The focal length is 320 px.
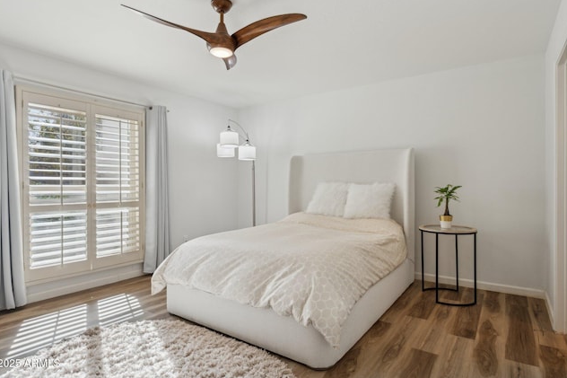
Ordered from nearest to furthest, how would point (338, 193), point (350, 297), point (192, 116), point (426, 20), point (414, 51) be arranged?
point (350, 297)
point (426, 20)
point (414, 51)
point (338, 193)
point (192, 116)

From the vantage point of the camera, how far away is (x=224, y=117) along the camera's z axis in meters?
5.22

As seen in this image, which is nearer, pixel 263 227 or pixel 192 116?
pixel 263 227

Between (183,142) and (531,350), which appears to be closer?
(531,350)

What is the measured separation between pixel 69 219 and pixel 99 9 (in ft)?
6.90

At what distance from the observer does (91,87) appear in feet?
11.6

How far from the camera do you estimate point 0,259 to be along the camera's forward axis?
2.81m

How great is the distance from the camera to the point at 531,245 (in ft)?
10.3

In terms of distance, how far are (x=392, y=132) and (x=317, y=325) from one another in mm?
2813

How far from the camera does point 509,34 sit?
8.99ft

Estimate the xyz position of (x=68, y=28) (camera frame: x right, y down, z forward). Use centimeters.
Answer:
(-177, -132, 263)

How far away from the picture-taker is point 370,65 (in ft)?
11.3

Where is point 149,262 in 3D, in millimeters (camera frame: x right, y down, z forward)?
(-1687, 924, 4013)

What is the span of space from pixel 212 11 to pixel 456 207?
3086 millimetres

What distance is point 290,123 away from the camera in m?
4.82

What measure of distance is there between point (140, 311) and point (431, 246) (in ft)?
10.2

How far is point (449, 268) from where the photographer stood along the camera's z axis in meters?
3.58

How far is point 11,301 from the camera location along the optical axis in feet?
9.45

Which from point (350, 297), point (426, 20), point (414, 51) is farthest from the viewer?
point (414, 51)

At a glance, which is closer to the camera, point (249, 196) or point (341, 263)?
point (341, 263)

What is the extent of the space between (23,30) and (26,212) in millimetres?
1613

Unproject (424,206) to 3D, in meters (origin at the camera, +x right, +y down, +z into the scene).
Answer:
(1.63, 0.20, 3.70)

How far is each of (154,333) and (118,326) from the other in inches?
14.4
